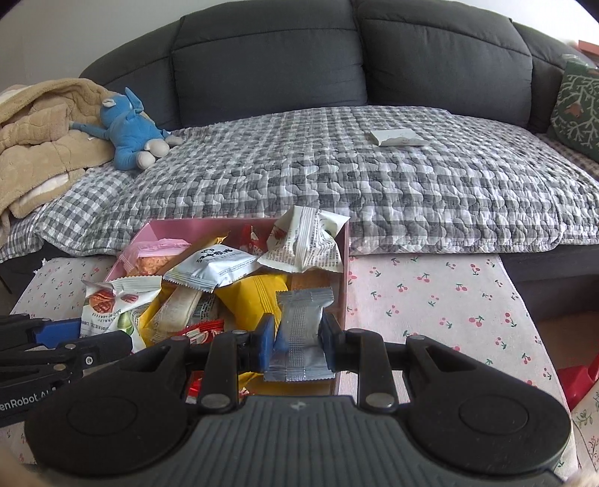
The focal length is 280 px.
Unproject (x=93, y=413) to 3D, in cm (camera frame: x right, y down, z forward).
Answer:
(-4.6, 3.6, 4.2)

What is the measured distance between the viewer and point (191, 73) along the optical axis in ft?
2.13

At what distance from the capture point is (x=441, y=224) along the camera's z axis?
0.943 feet

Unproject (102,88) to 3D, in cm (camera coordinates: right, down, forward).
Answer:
(-66.0, -56.2, 64.4)

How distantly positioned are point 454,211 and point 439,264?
6.6 centimetres

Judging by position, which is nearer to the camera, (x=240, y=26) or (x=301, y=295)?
(x=301, y=295)

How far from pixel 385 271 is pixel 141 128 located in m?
0.66

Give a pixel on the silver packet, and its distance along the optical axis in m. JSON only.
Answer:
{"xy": [301, 322], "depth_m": 0.130}

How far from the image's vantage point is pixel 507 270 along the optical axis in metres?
0.28

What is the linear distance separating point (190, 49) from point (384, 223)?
797 mm

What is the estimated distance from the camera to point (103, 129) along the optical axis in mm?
610

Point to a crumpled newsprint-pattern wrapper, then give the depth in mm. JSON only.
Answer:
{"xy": [307, 240], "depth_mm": 236}

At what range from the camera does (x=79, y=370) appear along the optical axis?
0.10 meters

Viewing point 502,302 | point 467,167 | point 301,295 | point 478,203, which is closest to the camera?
point 301,295

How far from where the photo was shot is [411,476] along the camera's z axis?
0.109ft

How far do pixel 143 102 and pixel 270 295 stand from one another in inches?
33.45

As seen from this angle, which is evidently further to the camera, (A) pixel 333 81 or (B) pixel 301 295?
(A) pixel 333 81

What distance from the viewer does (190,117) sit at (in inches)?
27.93

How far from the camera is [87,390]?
0.05 meters
